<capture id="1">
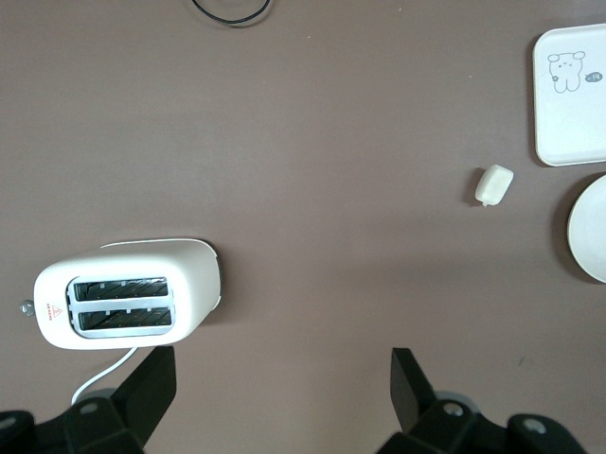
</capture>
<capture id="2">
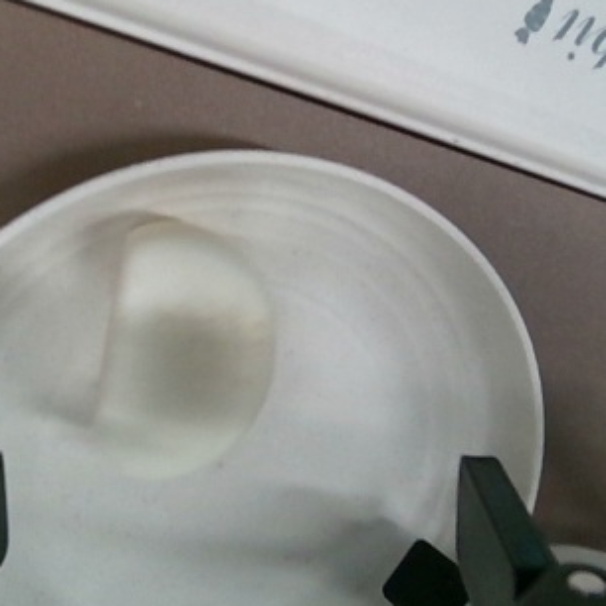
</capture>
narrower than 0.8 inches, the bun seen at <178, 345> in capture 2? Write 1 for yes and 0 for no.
0
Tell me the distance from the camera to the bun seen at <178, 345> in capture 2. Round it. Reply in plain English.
The bun seen at <178, 345> in capture 2 sits about 8 inches away.
